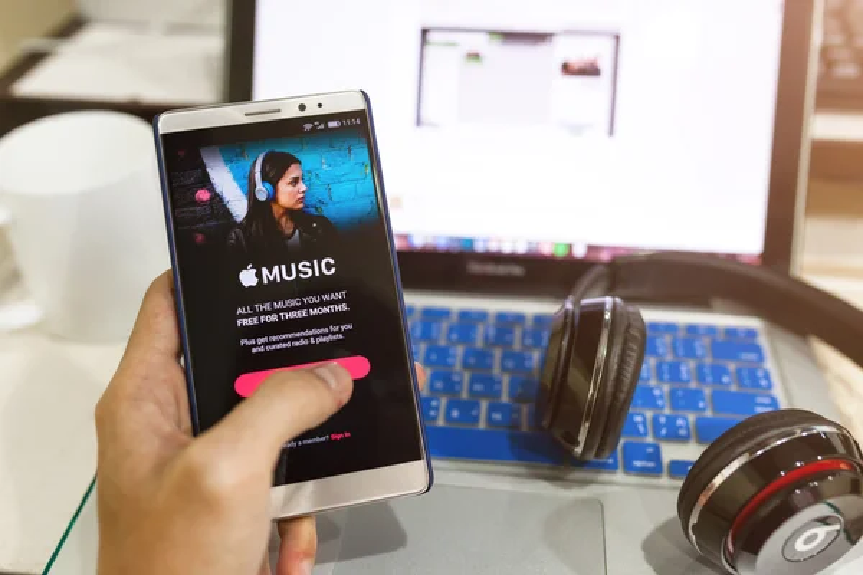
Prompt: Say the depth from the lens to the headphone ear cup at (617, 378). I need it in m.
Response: 0.438 m.

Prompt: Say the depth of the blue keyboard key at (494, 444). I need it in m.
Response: 0.490 m.

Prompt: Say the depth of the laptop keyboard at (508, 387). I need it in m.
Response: 0.515 m.

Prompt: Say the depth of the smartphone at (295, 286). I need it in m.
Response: 0.445 m.

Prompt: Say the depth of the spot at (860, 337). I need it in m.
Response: 0.497 m.

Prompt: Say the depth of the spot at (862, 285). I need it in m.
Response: 0.591 m.

